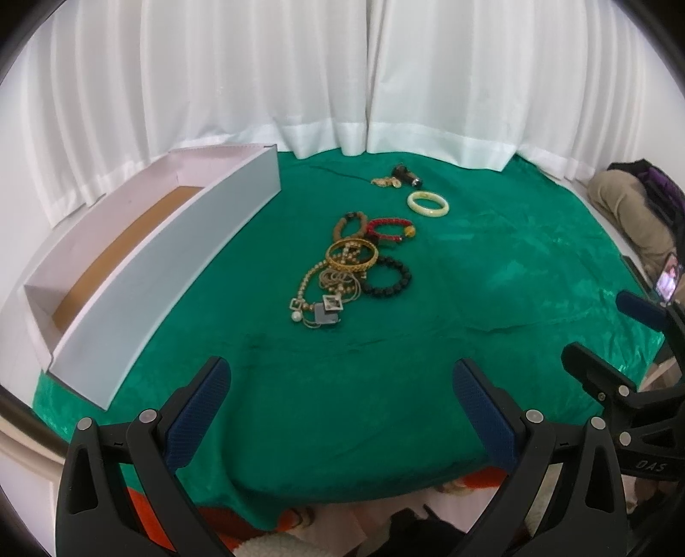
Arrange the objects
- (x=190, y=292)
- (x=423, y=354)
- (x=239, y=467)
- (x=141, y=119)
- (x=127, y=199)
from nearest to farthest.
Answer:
(x=239, y=467) < (x=423, y=354) < (x=190, y=292) < (x=127, y=199) < (x=141, y=119)

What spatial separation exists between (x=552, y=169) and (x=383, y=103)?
0.688m

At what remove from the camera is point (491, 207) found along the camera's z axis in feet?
1.486

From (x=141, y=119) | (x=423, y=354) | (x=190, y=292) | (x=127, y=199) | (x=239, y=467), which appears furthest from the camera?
(x=141, y=119)

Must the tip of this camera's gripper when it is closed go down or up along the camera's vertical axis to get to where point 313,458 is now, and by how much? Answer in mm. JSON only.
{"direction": "down", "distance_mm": 108}

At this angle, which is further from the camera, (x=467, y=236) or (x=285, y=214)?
(x=285, y=214)

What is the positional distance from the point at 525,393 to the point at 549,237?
0.360m

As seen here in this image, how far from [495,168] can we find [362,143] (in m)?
0.388

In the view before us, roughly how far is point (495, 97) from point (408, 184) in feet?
1.275

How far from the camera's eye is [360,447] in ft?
0.623

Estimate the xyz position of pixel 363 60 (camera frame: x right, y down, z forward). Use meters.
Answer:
(0.058, -0.521, 0.457)

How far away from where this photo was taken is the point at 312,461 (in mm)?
181

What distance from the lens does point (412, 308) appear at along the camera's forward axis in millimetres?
292

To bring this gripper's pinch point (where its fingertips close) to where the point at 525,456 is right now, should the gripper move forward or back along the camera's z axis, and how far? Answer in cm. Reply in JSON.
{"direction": "back", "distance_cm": 8.5}

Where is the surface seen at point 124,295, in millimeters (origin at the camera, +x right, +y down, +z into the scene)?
(-222, 13, 210)

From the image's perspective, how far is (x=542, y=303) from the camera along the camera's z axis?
0.291 meters

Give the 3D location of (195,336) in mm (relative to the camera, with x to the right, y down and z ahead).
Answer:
(-162, 59, 264)

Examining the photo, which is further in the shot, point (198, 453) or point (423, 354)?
point (423, 354)

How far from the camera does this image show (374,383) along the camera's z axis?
230 millimetres

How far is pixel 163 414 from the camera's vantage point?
62 millimetres

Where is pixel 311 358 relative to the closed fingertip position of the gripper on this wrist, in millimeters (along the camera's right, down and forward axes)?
(-26, 37, 117)

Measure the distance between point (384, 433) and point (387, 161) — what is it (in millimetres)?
583

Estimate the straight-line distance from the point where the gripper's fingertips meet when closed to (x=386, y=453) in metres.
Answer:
0.126

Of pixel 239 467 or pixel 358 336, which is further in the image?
pixel 358 336

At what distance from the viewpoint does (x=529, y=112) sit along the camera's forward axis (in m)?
0.543

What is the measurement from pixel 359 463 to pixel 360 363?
95mm

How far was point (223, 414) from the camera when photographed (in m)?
0.196
